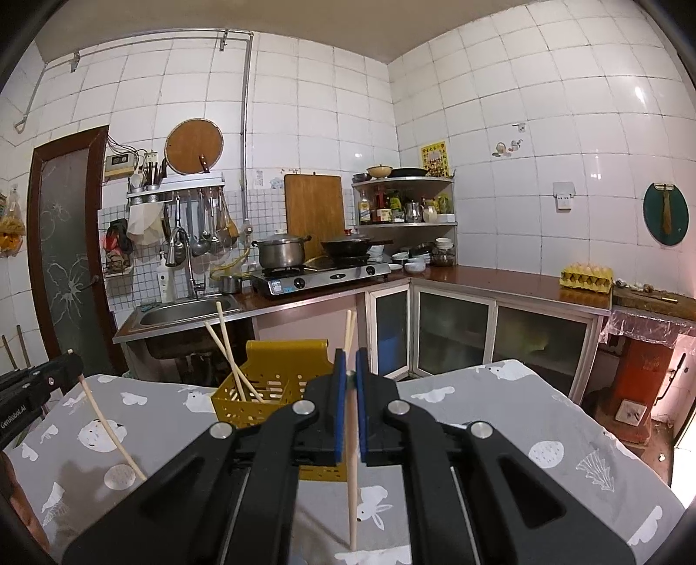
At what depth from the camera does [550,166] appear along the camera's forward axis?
45.13 inches

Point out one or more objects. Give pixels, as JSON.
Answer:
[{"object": "upright chopstick", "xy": [352, 473]}]

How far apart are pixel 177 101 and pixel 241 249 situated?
110.6 cm

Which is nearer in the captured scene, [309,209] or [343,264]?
[343,264]

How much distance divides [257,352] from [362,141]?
2044 millimetres

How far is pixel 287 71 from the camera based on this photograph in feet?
4.86

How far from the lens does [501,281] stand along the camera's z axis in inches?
49.47

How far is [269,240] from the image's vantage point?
129.1 centimetres

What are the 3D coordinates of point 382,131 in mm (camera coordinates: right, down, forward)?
(283, -1328, 2024)

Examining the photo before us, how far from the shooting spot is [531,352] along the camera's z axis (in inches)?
39.62

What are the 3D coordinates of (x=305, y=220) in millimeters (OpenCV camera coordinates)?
(-289, -429, 1727)

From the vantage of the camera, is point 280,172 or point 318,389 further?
point 280,172

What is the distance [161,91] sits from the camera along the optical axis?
3.387 ft

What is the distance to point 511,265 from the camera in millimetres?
1525

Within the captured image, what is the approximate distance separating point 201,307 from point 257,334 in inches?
13.23

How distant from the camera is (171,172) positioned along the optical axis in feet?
3.96

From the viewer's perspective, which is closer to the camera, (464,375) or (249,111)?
(464,375)

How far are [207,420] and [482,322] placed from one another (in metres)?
1.21
